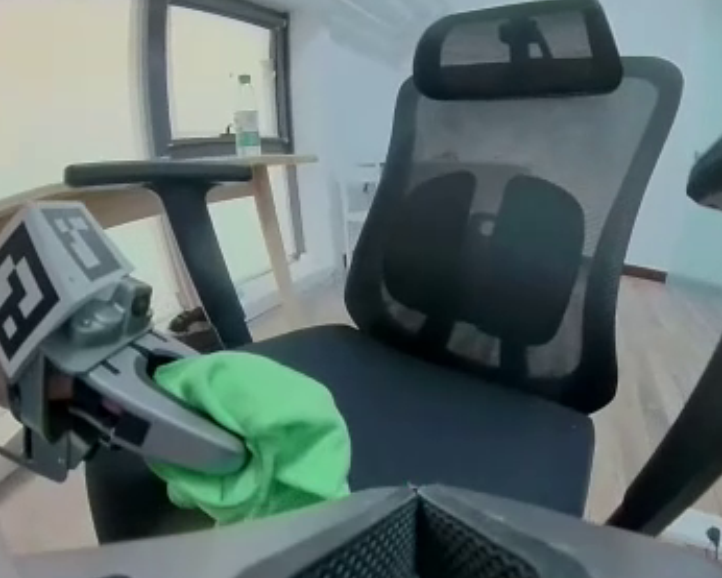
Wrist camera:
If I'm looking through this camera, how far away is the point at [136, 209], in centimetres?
53.0 centimetres
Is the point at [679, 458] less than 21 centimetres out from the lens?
yes
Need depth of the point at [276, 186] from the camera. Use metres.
2.166 metres
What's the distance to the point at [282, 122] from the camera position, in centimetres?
202.2 centimetres
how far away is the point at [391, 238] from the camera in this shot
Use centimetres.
54.8 centimetres
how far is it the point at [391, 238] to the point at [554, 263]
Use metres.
0.275 metres
